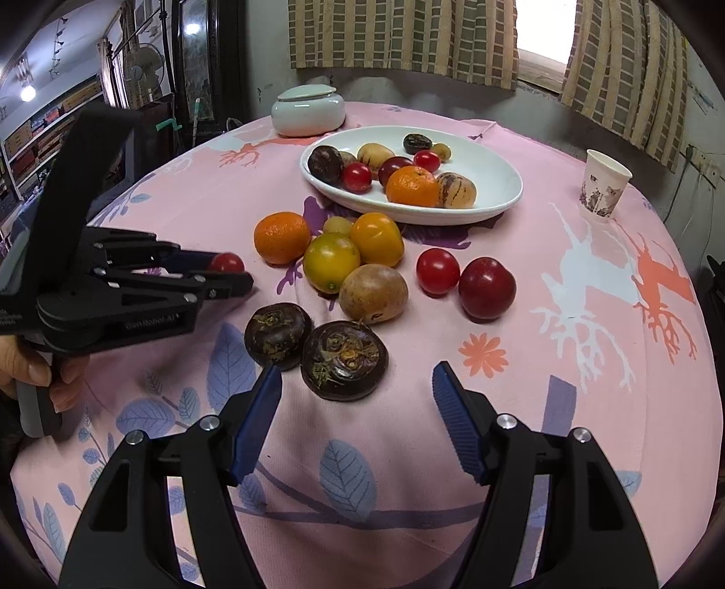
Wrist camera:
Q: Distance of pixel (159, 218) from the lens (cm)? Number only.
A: 28
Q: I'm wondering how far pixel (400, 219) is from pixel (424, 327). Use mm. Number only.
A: 95
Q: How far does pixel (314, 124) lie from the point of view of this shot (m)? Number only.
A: 0.41
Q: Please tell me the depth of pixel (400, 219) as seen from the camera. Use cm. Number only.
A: 22
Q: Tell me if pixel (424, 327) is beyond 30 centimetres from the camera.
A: Nope
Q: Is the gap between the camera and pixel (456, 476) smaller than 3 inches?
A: Nope
